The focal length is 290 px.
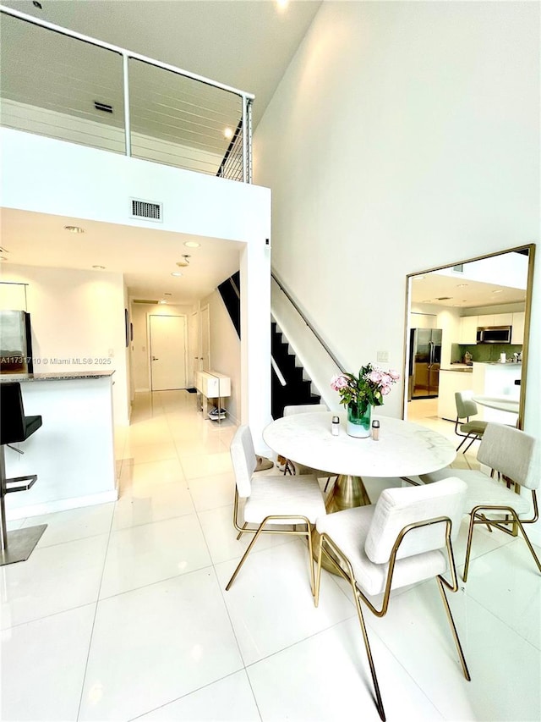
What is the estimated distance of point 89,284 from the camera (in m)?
4.27

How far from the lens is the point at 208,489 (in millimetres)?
2721

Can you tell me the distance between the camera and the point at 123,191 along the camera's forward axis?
2.61 metres

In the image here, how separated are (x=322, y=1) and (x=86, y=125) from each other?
4081 mm

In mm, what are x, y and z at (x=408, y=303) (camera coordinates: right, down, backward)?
(1322, -550, -2799)

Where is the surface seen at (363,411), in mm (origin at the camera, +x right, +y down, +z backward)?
(597, 327, -1887)

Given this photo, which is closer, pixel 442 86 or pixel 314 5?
pixel 442 86

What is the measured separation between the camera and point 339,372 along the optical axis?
3654mm

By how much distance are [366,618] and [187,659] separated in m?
0.87

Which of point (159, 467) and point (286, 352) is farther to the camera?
point (286, 352)

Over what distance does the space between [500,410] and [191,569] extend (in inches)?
96.5

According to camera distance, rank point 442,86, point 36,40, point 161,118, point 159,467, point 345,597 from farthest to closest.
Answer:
1. point 161,118
2. point 36,40
3. point 159,467
4. point 442,86
5. point 345,597

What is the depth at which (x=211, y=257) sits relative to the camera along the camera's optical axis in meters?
3.65

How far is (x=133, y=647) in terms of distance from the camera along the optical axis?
1.32 m

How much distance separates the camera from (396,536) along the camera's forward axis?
1.07m

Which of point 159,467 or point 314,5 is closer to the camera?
point 159,467

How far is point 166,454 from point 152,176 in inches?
117

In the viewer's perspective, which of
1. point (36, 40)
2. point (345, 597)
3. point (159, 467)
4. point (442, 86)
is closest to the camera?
point (345, 597)

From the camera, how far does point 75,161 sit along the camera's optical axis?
2451 millimetres

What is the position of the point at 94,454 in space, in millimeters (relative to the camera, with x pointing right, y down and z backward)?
(-1508, 796, -2504)

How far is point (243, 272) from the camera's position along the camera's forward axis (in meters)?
3.32

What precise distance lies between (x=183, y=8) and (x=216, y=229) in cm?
322

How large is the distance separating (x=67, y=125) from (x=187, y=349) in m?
5.00
